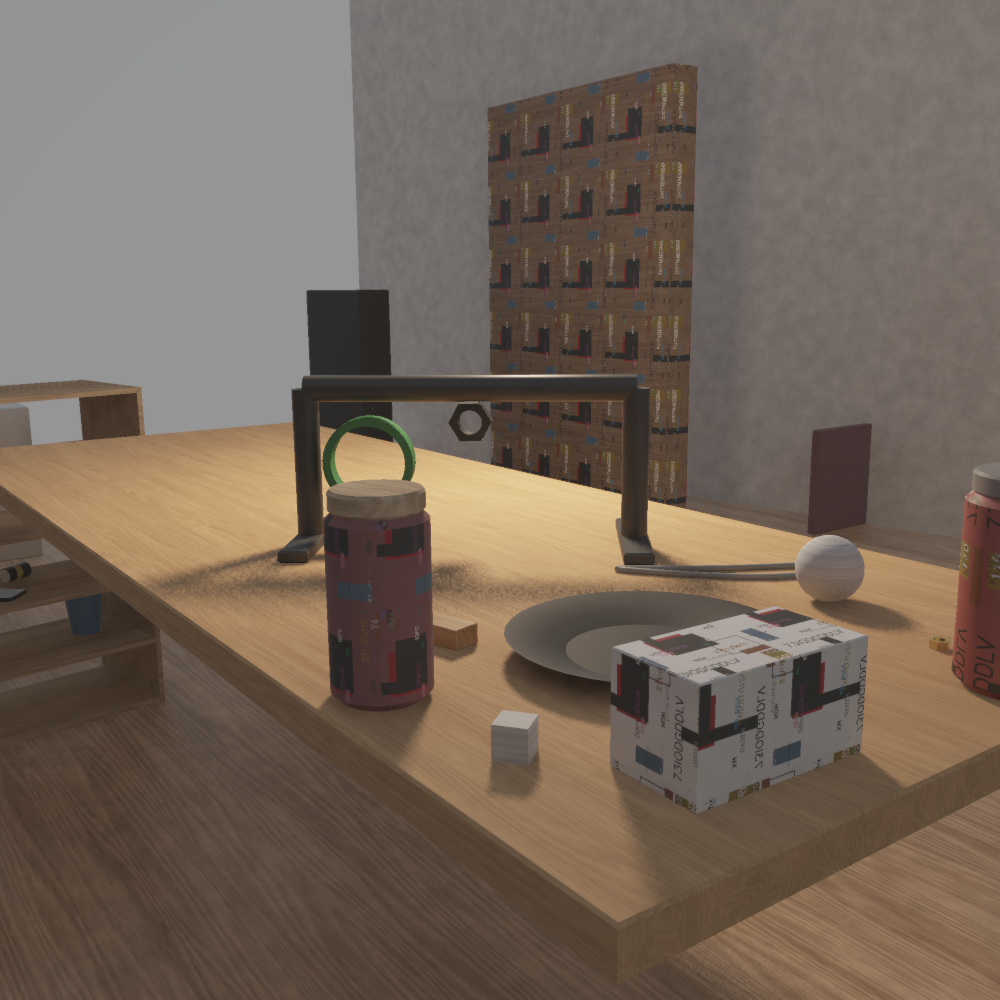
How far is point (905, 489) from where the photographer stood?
396.4 centimetres

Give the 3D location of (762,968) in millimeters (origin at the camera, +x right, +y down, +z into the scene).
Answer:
(359, 641, 1447)

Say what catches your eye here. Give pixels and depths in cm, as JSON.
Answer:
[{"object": "jar", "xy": [379, 594], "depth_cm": 65.5}, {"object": "nut", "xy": [465, 434], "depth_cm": 108.6}]

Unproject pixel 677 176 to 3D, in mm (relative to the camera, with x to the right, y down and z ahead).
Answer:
(461, -840, 2746)

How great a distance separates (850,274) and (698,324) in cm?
70.4

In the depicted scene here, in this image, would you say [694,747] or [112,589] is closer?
[694,747]

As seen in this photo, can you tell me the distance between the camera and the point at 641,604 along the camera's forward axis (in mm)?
854

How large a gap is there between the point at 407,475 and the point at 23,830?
3.977 feet

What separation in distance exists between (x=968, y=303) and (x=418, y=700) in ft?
11.670

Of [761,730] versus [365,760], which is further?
[365,760]

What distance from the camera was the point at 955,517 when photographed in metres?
3.847

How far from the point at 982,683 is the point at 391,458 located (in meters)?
1.108

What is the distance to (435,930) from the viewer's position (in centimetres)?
153.9

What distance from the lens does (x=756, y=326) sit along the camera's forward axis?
4.304 meters

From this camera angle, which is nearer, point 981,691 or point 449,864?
point 981,691

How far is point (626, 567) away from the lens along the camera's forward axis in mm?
992

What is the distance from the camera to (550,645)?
2.535 feet

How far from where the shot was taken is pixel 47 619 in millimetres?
3001
